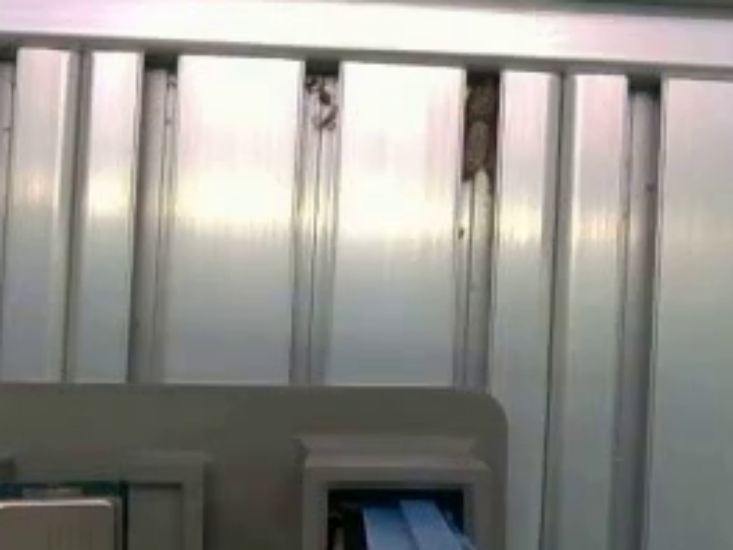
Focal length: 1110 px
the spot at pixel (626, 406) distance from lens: 274 millimetres
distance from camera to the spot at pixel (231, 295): 271 millimetres
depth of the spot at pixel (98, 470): 257 millimetres
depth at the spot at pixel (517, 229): 274 millimetres
